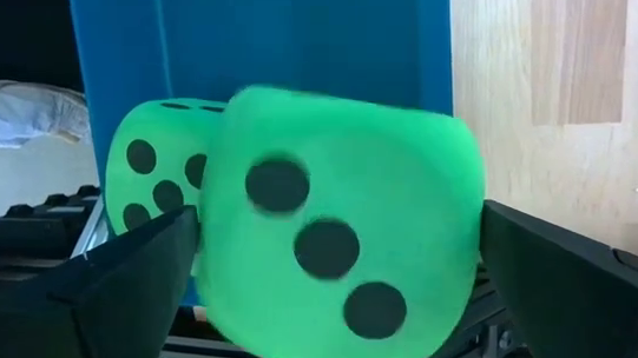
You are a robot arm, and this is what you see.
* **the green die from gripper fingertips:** 1.3 cm
